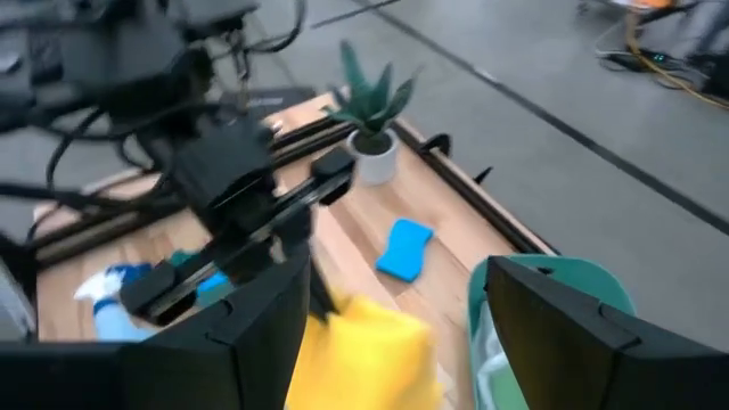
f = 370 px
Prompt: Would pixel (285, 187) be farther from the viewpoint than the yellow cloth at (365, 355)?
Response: Yes

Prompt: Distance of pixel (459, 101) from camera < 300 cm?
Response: Yes

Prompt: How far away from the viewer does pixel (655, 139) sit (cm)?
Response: 207.0

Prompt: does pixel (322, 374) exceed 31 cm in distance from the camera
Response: No

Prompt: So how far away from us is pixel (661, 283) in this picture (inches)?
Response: 59.5

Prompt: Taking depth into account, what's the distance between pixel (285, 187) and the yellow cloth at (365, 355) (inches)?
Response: 22.0

